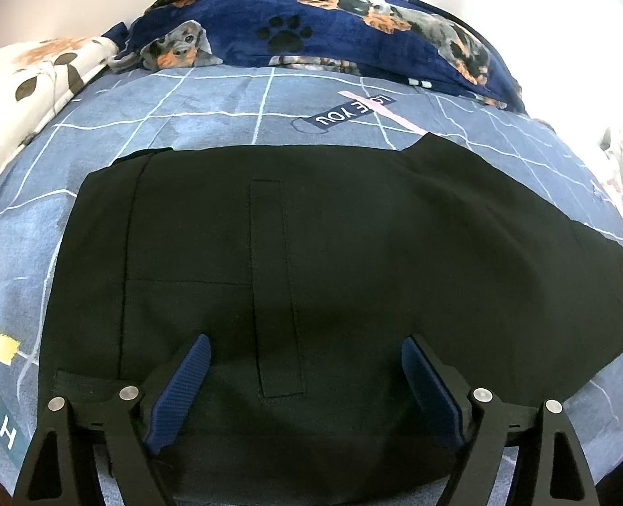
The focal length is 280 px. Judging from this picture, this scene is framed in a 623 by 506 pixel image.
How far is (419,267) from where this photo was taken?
14.4 cm

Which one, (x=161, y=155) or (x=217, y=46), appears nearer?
(x=161, y=155)

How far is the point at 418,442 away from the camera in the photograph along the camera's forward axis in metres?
0.10

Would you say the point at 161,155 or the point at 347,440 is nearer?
the point at 347,440

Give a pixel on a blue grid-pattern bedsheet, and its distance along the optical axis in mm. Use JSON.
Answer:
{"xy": [213, 106], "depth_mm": 252}

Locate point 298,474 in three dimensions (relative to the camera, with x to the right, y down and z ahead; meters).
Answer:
(-0.005, 0.086, 0.084)

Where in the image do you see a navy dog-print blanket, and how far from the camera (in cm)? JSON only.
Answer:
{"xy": [313, 28], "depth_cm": 30.7}

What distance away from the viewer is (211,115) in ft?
0.79

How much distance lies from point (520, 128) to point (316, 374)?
0.60 metres

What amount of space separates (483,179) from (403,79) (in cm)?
27.5

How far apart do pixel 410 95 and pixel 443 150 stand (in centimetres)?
18.7

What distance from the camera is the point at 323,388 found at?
0.346ft

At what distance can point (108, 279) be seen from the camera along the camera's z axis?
10.5cm

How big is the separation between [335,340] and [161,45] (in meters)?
0.46

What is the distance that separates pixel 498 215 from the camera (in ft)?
0.59

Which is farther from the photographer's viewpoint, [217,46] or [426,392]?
[217,46]

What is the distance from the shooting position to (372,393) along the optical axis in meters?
0.11

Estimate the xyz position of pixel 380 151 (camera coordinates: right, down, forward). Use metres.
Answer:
(0.051, -0.076, 0.196)

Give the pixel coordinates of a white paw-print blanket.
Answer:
(7, 87)

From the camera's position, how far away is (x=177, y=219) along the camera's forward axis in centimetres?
12.6
